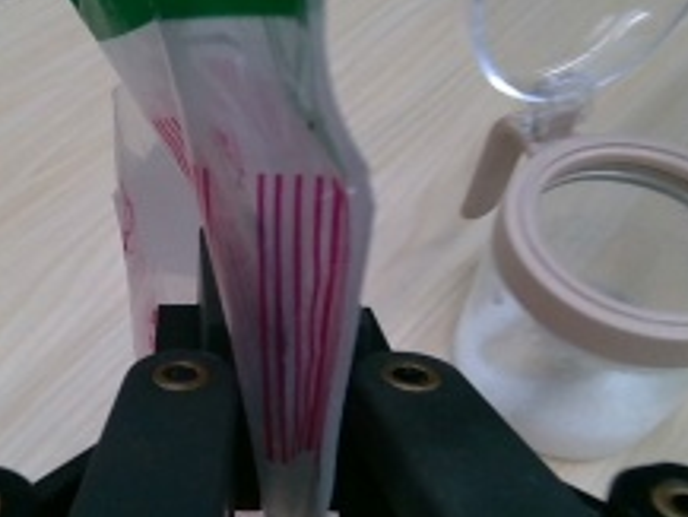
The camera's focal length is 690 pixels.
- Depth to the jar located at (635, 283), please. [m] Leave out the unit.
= 0.232
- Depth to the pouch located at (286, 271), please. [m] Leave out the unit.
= 0.075
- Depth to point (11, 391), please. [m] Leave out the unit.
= 0.275
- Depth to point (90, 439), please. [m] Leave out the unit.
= 0.265
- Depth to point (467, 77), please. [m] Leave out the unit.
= 0.413
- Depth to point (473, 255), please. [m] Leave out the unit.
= 0.335
